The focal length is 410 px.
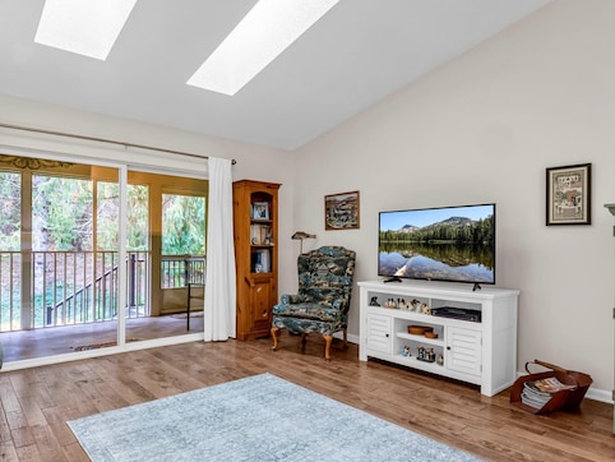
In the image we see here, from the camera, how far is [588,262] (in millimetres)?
3130

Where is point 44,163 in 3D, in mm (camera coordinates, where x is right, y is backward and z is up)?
(-2454, -3632, 622)

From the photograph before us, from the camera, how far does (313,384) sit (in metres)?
3.21

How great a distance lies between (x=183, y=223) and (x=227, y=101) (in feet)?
4.81

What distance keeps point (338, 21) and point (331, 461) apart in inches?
118

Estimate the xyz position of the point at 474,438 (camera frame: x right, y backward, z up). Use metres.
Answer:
(0.95, -2.39, -1.20)

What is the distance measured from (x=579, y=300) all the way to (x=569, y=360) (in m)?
0.47

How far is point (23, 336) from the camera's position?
385 cm

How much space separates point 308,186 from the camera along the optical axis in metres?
5.28

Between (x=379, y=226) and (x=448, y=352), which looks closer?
(x=448, y=352)

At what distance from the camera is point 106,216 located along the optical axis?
4.01 m

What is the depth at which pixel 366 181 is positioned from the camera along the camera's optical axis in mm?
4587

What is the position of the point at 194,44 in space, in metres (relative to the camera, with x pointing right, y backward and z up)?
(-0.88, -3.16, 1.45)

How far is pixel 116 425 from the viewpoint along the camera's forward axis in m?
2.36

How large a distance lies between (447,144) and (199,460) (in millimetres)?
3311

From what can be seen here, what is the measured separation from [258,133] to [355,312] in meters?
2.37

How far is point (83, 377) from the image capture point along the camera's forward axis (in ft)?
10.5

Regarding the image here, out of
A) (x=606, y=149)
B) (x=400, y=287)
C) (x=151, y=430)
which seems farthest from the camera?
(x=400, y=287)

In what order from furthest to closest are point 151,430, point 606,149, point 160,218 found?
1. point 160,218
2. point 606,149
3. point 151,430

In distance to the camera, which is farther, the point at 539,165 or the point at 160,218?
the point at 160,218

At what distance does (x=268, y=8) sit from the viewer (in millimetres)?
3415

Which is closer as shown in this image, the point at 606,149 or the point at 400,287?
the point at 606,149

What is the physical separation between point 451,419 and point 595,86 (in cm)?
257
